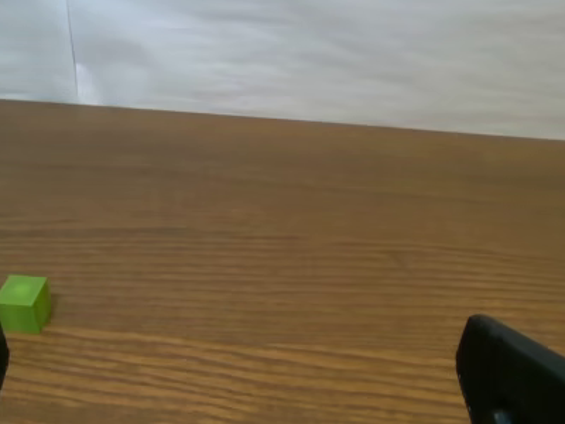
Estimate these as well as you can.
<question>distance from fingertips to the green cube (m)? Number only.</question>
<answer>0.250</answer>
